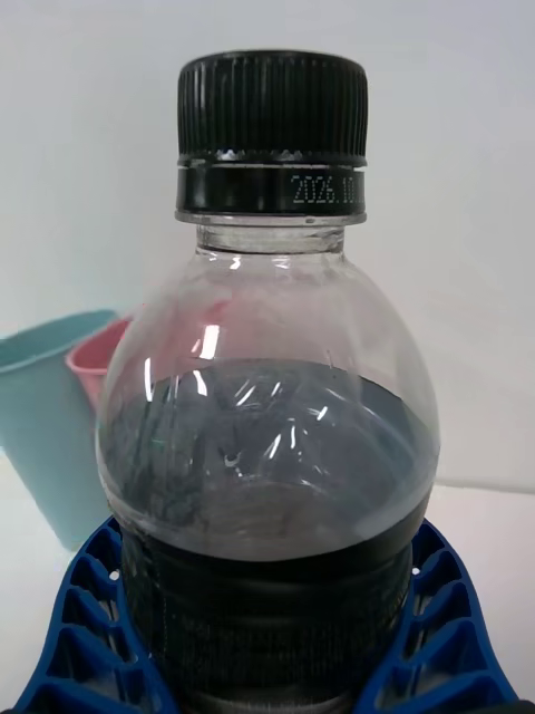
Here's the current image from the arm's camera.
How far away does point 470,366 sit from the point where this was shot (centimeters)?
36.9
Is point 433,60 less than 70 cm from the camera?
Yes.
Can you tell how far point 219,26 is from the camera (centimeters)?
33.3
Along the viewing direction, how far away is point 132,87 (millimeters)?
386
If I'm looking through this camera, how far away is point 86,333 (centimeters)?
50.7
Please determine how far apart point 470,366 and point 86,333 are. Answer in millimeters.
406
